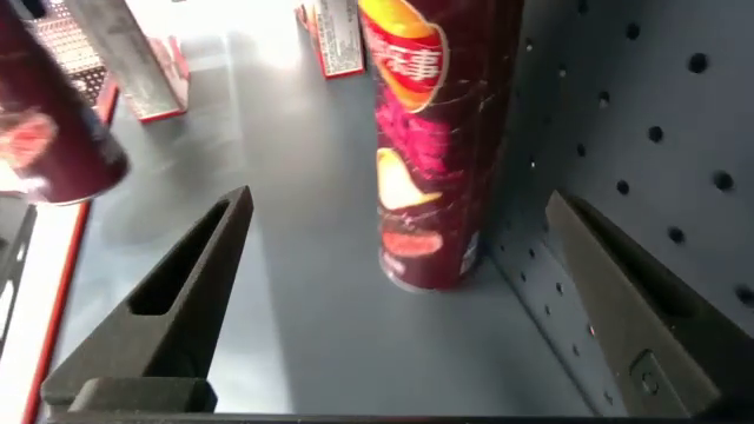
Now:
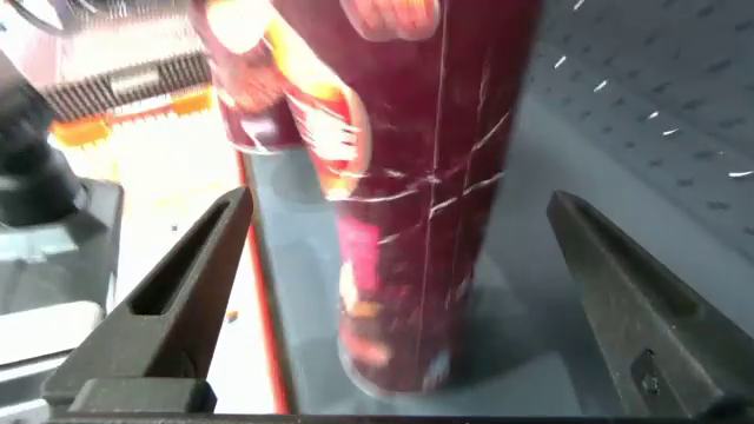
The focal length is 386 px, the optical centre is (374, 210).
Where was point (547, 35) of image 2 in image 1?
hidden
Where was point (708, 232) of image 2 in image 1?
[500, 270]
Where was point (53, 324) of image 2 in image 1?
out of view
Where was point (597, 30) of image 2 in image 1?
hidden
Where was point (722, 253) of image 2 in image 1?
[507, 293]
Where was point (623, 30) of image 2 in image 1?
hidden
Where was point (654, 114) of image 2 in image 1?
hidden
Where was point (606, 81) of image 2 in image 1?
hidden
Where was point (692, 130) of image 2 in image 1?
hidden
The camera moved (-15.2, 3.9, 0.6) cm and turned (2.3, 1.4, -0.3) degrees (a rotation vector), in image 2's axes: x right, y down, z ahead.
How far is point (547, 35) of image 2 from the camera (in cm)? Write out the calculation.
Same point in image 1: hidden, so can't triangulate
Depth by eye ~ 37.0 cm
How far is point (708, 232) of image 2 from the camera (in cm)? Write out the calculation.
Same point in image 1: (500, 270)
Lens distortion: small
Without the rotation = (500, 270) rotated by (-2.3, -1.4, 0.3) degrees = (490, 286)
Disparity in x = 490 - 708 = -218 px
Pixels from centre = 490 - 374 = 116 px
Depth = (focal length * move right - pixels from centre * move ahead) / disparity = (386 * (-15.2) - 116 * 0.6) / (-218) = (-5867.2 - 69.6) / (-218) = -5936.8 / (-218) = 27.2 cm
